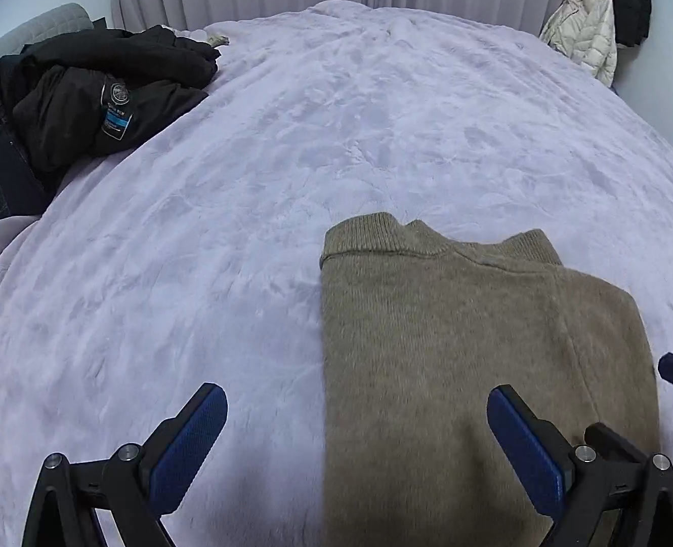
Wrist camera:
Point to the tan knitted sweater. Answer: (454, 345)
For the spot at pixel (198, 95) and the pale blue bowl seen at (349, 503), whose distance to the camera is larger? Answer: I don't see a pale blue bowl.
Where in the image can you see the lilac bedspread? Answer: (251, 178)
